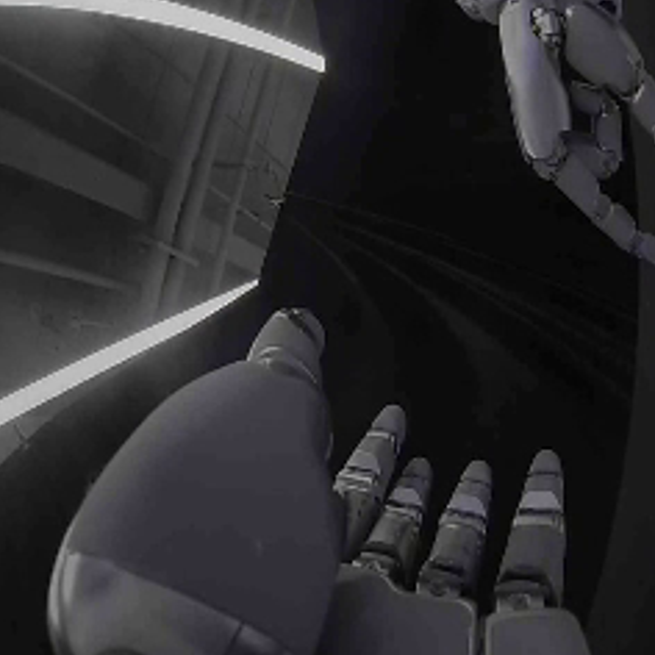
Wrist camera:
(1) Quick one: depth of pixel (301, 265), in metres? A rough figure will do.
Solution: 1.40m
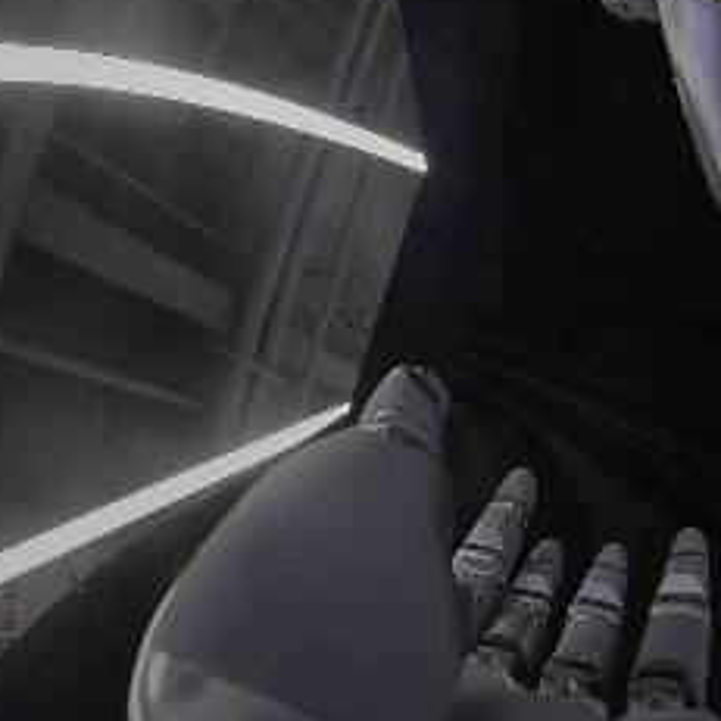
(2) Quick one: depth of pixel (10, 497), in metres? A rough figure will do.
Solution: 1.78m
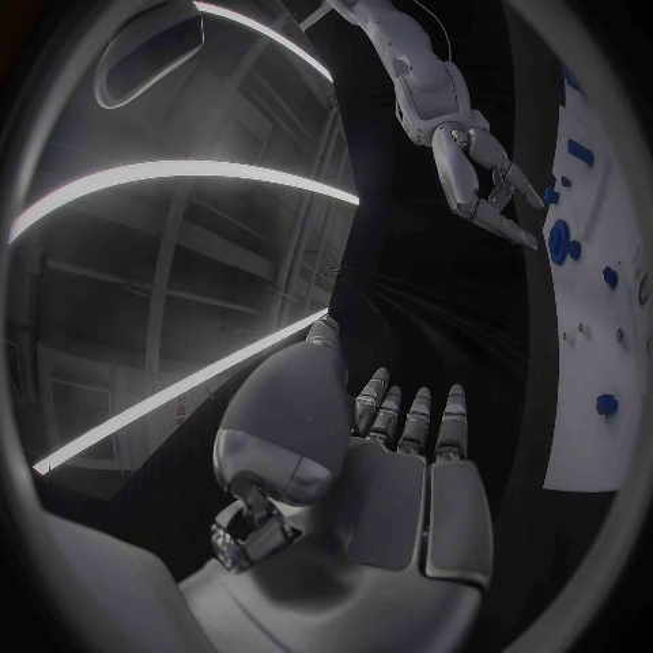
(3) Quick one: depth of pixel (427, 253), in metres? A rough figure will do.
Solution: 1.13m
